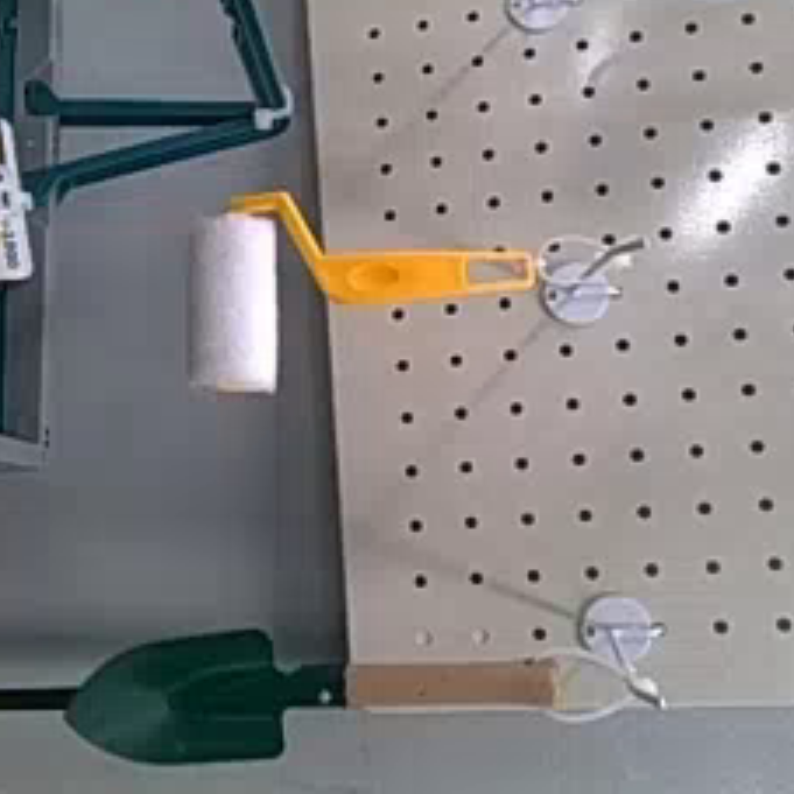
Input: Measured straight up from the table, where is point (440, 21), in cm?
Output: 3.6 cm.
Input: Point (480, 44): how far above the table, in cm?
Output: 3.6 cm.
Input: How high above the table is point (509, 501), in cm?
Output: 4.1 cm.
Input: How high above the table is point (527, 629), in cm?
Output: 4.2 cm.
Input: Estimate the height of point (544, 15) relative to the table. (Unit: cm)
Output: 3.8 cm.
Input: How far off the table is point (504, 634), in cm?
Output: 4.3 cm.
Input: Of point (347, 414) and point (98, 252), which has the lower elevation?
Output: Point (98, 252).
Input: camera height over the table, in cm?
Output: 45.7 cm.
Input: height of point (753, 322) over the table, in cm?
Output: 4.0 cm.
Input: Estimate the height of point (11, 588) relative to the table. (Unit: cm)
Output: 0.0 cm.
